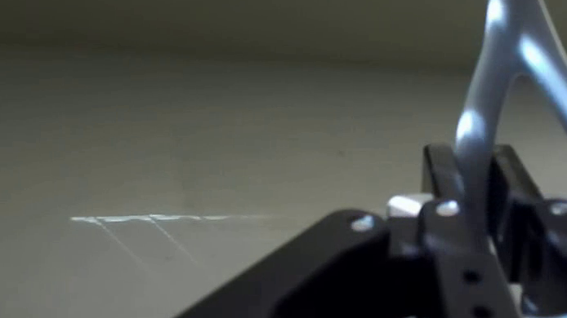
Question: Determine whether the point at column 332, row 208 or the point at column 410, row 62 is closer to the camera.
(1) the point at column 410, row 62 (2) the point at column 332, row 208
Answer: 2

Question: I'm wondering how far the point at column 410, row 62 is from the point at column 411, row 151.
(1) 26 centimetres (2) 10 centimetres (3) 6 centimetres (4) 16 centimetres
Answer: 3

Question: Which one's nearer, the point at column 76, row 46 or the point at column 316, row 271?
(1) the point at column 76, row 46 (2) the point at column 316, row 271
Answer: 2

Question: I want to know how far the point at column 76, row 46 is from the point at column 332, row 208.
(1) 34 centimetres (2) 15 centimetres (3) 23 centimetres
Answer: 2

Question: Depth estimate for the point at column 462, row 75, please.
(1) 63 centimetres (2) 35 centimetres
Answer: 2

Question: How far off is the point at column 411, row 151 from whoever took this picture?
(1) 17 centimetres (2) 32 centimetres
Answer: 2

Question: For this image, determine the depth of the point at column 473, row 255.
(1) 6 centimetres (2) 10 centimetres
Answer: 2

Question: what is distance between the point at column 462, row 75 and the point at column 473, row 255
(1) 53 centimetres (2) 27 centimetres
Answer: 2

